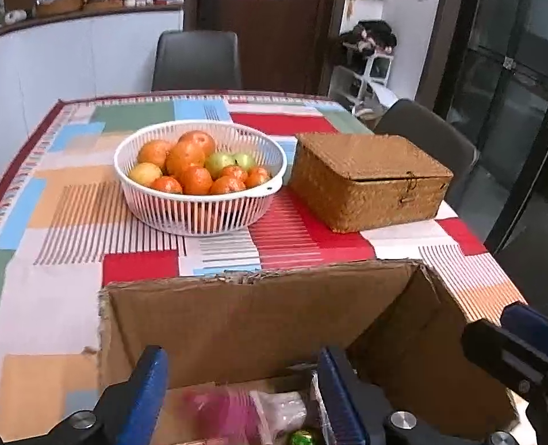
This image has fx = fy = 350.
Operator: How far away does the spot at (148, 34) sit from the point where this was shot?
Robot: Estimated at 1.51 metres.
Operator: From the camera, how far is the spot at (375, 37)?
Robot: Estimated at 1.90 metres.
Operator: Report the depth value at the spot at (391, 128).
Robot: Estimated at 0.92 metres.
